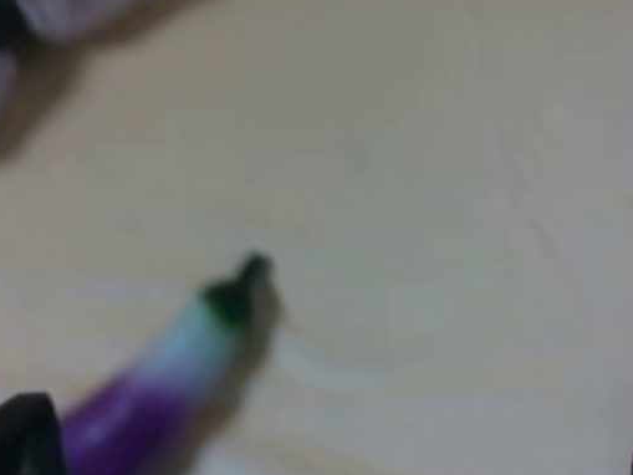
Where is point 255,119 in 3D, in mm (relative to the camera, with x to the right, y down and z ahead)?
(-32, -61, 395)

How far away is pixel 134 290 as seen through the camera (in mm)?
384

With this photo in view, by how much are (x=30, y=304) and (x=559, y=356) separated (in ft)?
0.857

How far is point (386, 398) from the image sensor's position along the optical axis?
35.5 cm

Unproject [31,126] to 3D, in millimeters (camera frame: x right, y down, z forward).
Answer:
(-152, -59, 411)

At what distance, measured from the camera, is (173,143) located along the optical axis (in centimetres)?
39.8

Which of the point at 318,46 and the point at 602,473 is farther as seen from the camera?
the point at 318,46

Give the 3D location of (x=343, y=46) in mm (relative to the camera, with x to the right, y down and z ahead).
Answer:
(14, -99, 397)

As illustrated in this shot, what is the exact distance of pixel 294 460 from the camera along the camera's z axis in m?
0.354

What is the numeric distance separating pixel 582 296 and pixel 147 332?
21.0 centimetres

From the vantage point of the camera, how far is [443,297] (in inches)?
14.22

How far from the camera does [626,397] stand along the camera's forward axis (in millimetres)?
340

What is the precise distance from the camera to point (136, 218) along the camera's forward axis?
0.392m

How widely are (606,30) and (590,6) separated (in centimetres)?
1.5

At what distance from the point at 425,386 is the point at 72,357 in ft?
0.574

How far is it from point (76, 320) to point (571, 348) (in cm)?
24.1

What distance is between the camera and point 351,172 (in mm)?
382

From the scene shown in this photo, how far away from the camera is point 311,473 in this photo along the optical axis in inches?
13.85

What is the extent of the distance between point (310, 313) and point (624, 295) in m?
0.147
